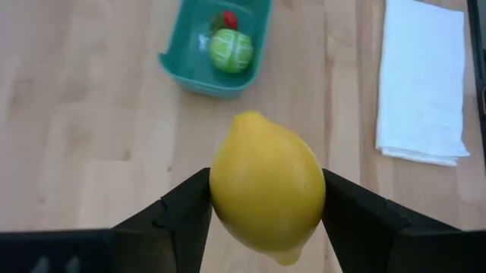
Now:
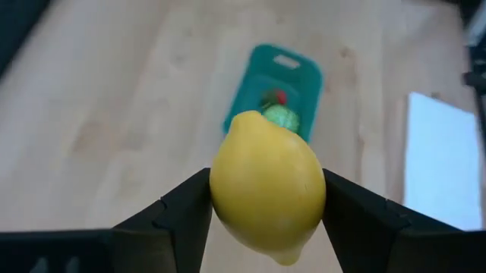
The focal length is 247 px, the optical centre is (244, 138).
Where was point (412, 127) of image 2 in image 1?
[390, 35]
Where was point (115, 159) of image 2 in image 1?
[57, 114]
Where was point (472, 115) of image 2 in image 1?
[461, 12]
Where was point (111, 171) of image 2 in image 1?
[54, 126]
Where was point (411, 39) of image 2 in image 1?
out of view
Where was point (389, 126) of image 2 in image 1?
[362, 38]
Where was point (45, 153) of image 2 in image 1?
out of view
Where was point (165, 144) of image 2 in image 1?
[109, 90]
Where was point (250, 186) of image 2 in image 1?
moved
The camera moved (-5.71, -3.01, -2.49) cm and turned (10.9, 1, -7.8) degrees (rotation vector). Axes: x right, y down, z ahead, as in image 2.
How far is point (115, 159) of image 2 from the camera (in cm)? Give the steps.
In image 1: (57, 114)
Lens distortion: small
With the camera's turn undone = (57, 114) rotated by (-10.9, -1, 7.8) degrees = (54, 135)
Shift in x = 54 − 115 = -61 px
Pixels from centre = 54 − 244 = -190 px
Depth = (focal length × move right − pixels from centre × move ahead) / shift = (247 × (-5.71) − (-190) × (-2.49)) / (-61) = (-1410.37 − 473.1) / (-61) = -1883.47 / (-61) = 30.9 cm
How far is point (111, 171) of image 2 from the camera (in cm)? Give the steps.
In image 1: (54, 126)
Lens distortion: small
With the camera's turn undone = (54, 126) rotated by (-10.9, -1, 7.8) degrees = (48, 147)
Shift in x = 48 − 111 = -63 px
Pixels from centre = 48 − 244 = -196 px
Depth = (focal length × move right − pixels from centre × move ahead) / shift = (247 × (-5.71) − (-196) × (-2.49)) / (-63) = (-1410.37 − 488.04) / (-63) = -1898.41 / (-63) = 30.1 cm
